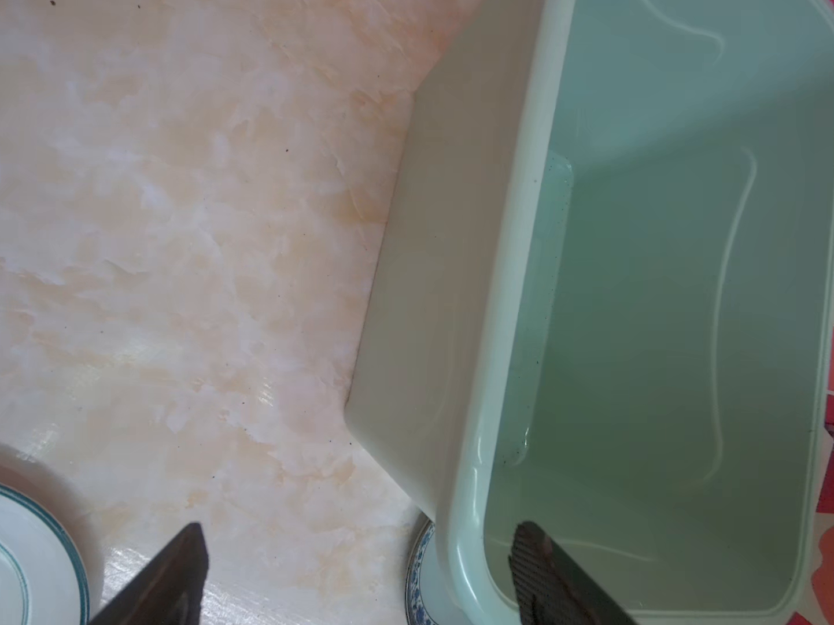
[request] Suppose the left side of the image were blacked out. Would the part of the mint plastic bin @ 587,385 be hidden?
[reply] no
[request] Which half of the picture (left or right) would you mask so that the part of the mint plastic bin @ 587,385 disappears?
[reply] right
